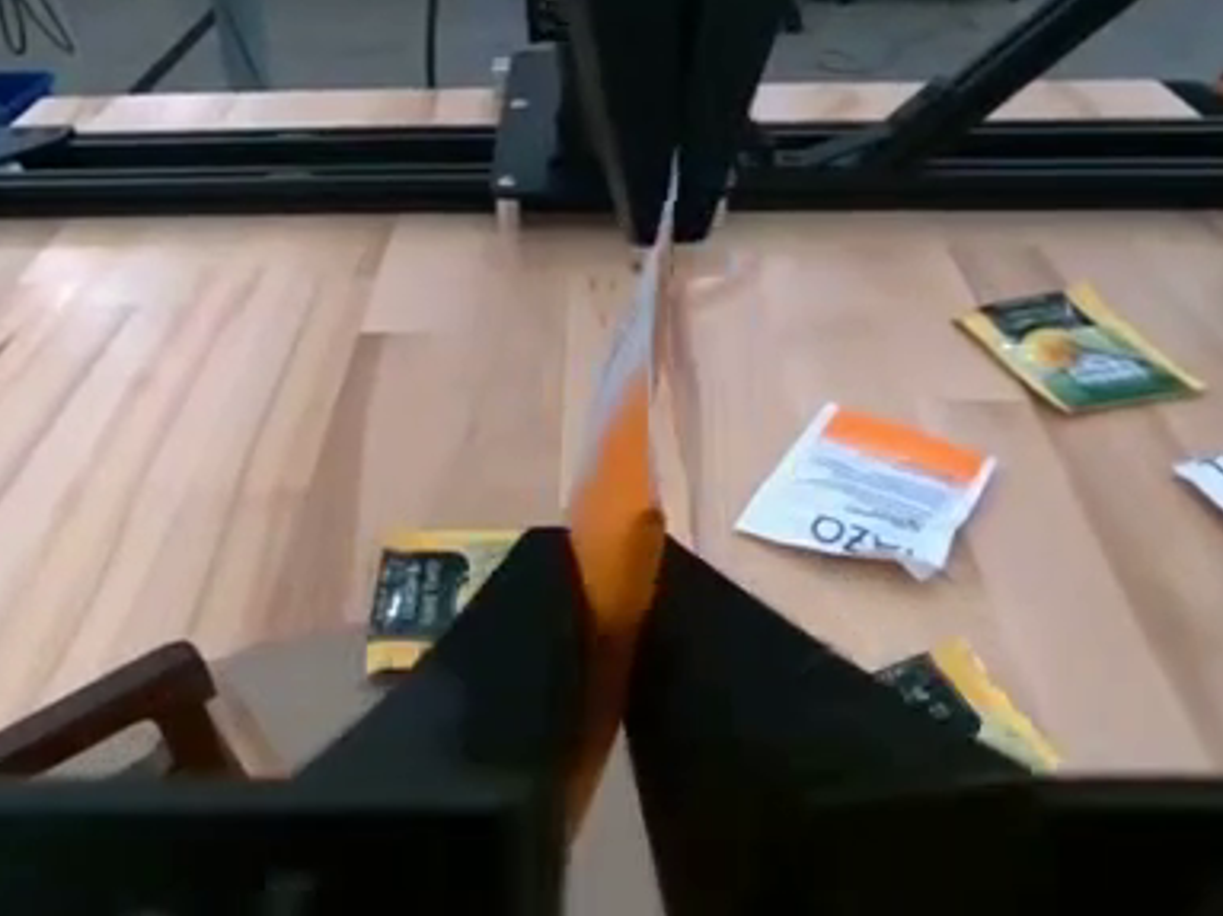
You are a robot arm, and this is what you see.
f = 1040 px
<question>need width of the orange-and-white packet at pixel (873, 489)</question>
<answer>Approx. 6.4 cm.</answer>
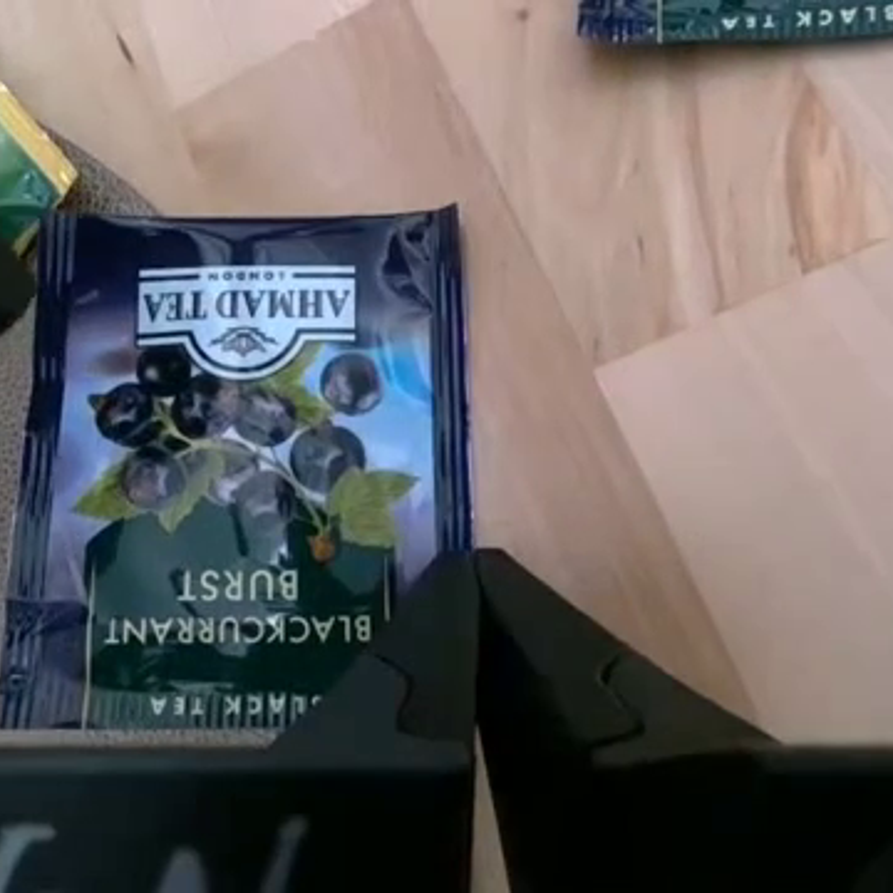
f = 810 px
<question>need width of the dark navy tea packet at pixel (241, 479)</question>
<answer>Approx. 6.0 cm.</answer>
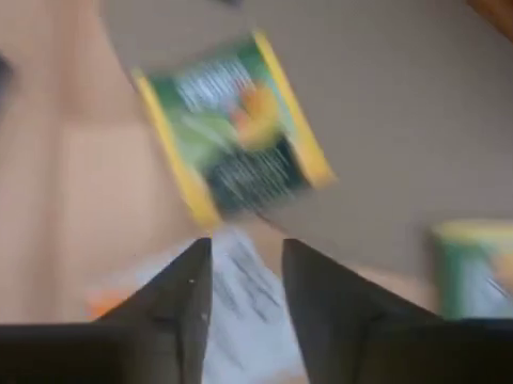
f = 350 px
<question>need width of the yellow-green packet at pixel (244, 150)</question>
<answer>Approx. 6.6 cm.</answer>
